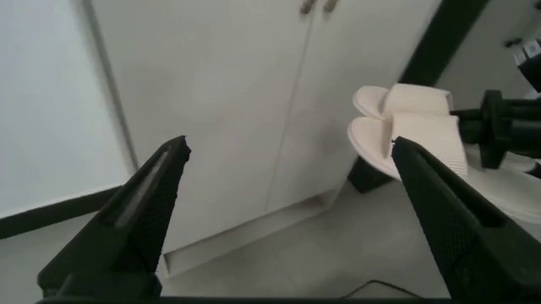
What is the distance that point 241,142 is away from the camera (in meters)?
0.502

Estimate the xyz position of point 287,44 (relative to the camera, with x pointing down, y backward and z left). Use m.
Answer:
(-0.171, -0.414, -0.033)

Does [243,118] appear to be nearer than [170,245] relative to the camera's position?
Yes

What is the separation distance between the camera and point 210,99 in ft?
1.322

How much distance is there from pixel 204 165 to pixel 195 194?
75mm

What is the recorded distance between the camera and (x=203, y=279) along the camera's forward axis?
2.463 ft

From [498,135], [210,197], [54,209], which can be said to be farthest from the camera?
[54,209]

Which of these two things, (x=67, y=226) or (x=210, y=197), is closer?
(x=210, y=197)

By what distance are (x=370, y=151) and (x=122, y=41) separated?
0.304 m

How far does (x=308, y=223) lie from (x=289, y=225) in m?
0.068

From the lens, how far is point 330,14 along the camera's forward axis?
42.2cm

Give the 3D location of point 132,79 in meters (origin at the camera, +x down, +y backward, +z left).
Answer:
(-0.091, -0.322, 0.159)

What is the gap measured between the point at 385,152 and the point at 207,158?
0.963 ft

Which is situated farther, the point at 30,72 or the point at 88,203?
the point at 88,203

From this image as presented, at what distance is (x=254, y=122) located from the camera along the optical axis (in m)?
0.486

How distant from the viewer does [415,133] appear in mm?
316

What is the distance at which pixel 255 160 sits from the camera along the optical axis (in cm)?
56.4

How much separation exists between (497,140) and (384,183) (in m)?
0.874

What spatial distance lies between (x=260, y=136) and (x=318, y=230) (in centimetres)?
52.4

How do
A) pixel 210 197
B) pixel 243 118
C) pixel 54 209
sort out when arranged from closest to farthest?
1. pixel 243 118
2. pixel 210 197
3. pixel 54 209

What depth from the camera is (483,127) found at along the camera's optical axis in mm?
309

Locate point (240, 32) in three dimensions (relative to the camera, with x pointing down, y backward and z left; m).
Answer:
(-0.164, -0.359, 0.034)

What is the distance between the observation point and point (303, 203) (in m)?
0.960
